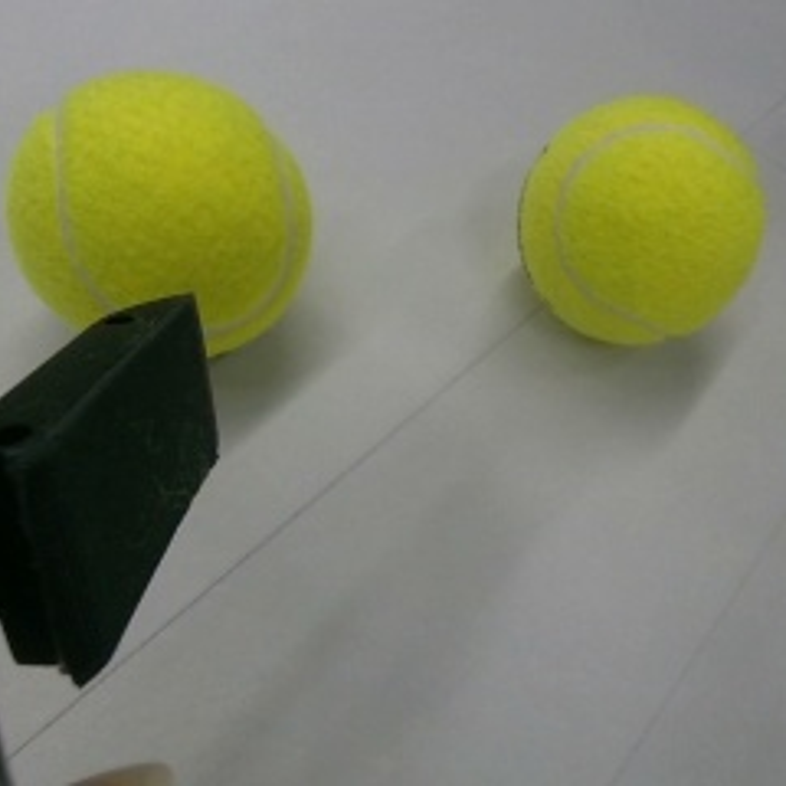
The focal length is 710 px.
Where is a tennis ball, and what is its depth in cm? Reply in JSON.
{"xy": [640, 227], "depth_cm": 16.9}
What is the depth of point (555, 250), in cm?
18.2
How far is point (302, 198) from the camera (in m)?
0.169
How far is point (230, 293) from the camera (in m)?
0.154
